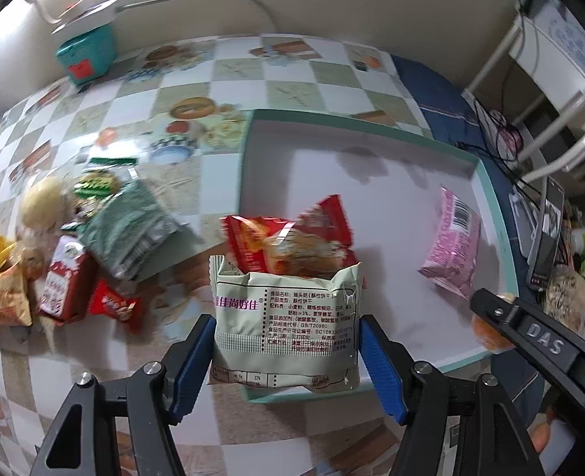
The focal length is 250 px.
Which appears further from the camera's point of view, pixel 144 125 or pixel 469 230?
pixel 144 125

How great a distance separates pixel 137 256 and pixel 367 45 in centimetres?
46.6

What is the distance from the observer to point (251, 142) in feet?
0.699

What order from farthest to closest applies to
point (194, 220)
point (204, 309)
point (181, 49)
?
point (181, 49) > point (194, 220) > point (204, 309)

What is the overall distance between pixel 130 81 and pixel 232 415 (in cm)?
40.9

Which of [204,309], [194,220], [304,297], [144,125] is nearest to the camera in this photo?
[304,297]

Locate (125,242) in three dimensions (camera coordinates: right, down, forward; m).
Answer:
(-0.117, 0.002, 0.148)

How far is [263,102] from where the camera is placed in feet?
0.829

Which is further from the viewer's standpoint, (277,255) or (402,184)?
(402,184)

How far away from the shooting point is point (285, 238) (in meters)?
0.145

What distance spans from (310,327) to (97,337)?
176mm

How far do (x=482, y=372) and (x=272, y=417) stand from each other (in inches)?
9.07

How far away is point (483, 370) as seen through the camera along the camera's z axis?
18.8 centimetres

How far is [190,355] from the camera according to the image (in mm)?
77

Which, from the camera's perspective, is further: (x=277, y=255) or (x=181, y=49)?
(x=181, y=49)

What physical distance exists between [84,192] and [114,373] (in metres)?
0.156

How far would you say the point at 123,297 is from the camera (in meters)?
0.152

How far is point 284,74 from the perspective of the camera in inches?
11.00

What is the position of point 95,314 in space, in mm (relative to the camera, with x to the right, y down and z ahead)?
(-162, 60, 151)

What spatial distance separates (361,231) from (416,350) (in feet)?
0.385

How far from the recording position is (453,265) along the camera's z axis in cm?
18.1

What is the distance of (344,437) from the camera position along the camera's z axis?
5.92 inches

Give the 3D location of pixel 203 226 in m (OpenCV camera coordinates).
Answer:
(-0.072, -0.010, 0.194)
